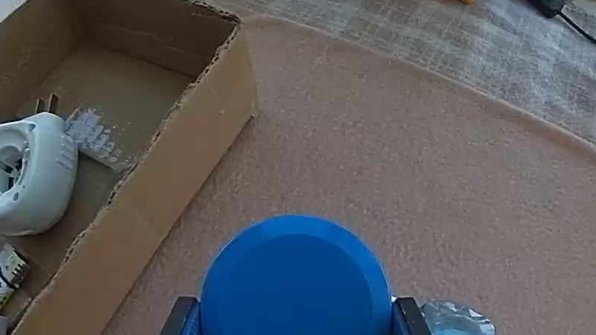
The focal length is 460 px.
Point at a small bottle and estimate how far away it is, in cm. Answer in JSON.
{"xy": [454, 325], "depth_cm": 18.6}
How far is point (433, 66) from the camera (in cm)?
28.0
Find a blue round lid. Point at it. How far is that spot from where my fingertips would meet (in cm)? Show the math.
Where the fingertips would meet: pixel (297, 316), depth ≈ 12.9 cm
Blue round lid: pixel (293, 298), depth ≈ 11.0 cm
Forward = object depth - fingertip depth = 11.0 - 12.9 = -1.9 cm
Right of the fingertips ≈ -0.1 cm
Down from the fingertips ≈ -1.0 cm
Distance = √(forward² + right² + down²) = √((-1.9)² + (-0.1)² + (-1.0)²) = 2.1 cm
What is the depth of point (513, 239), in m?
0.218
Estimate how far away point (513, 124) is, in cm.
25.2
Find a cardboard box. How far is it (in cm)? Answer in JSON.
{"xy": [161, 63], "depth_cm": 28.4}
